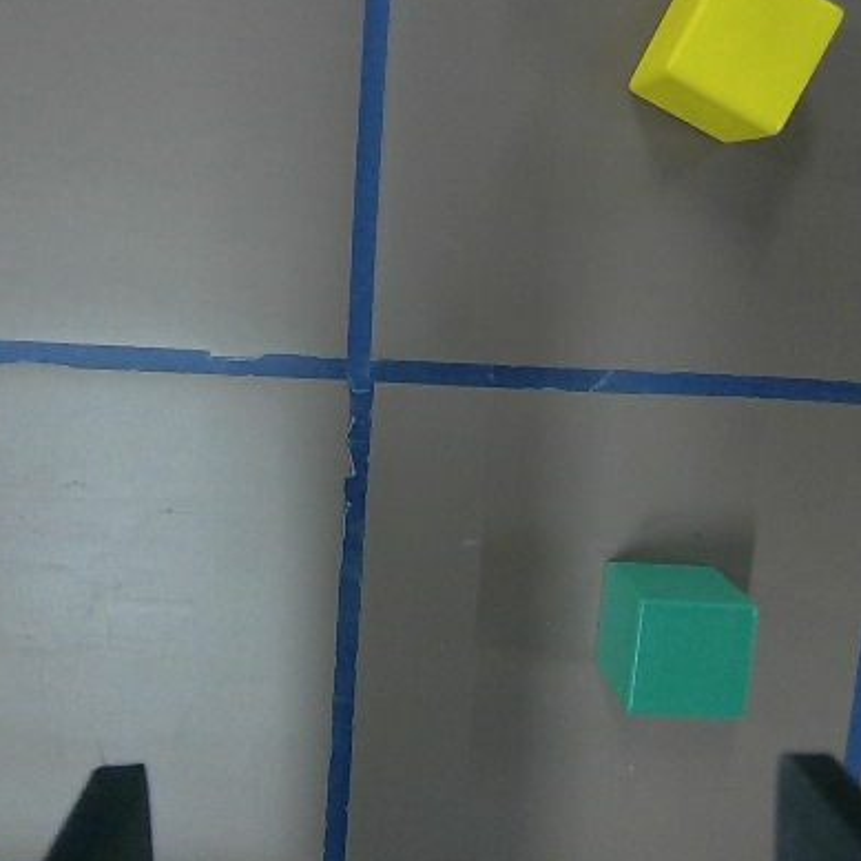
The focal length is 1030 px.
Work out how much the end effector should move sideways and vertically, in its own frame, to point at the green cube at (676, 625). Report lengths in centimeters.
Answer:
Move the gripper 10.5 cm to the right and 5.5 cm down.
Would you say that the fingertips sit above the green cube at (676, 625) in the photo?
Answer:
No.
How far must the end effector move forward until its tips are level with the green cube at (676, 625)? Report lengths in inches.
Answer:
Looks like 9.6 in.
